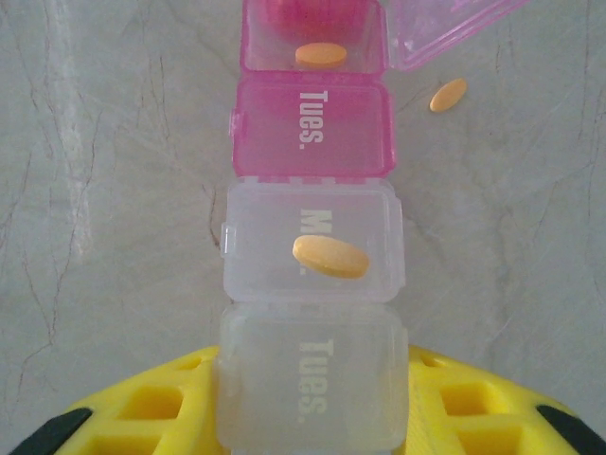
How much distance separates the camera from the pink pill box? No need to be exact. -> About 4 inches.
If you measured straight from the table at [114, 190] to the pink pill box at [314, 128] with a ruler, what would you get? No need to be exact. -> About 4 inches.
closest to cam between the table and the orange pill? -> The orange pill.
